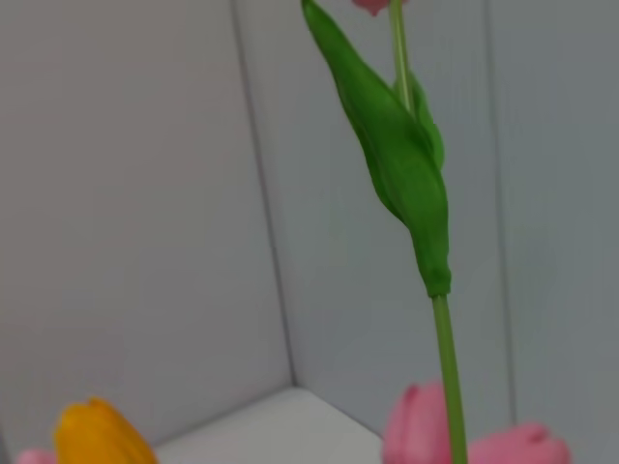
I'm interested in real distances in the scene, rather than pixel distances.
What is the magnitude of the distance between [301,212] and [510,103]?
1.166 ft

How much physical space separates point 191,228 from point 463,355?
1.262 feet

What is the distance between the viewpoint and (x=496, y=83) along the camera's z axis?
0.500m

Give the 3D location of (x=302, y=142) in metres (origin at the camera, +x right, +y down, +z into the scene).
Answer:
(0.011, -0.105, 0.752)

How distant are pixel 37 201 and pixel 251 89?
308 mm

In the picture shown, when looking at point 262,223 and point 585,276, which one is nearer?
point 585,276

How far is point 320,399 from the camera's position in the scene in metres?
0.887

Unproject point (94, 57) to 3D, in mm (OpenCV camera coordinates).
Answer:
(-231, -196, 703)

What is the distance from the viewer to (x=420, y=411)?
266 millimetres

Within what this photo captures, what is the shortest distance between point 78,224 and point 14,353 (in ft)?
0.545

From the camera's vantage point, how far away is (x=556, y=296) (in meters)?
0.506

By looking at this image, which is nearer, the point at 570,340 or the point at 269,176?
the point at 570,340

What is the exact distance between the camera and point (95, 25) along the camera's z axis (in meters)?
0.699

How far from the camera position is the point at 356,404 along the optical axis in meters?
0.817

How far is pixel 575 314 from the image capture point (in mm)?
495

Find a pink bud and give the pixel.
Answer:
(376,5)

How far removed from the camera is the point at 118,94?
28.52 inches

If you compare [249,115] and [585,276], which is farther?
[249,115]
